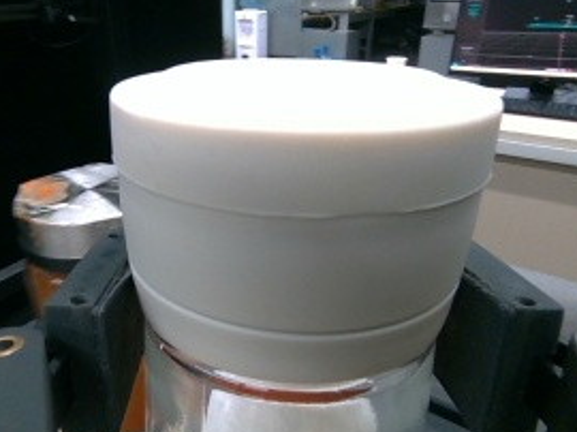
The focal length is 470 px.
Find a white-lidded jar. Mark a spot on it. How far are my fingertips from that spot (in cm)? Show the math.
Where the fingertips would meet: pixel (275, 250), depth: about 11.2 cm
White-lidded jar: pixel (304, 165), depth: about 5.6 cm
Ahead = object depth - fingertip depth = 5.6 - 11.2 = -5.6 cm
Right of the fingertips: about -0.1 cm
Down from the fingertips: about -1.3 cm
Total distance = sqrt(ahead^2 + right^2 + down^2) = sqrt((-5.6)^2 + (-0.1)^2 + (-1.3)^2) = 5.7 cm
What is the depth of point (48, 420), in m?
0.06
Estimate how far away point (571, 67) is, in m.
1.54
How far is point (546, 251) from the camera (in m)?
1.37
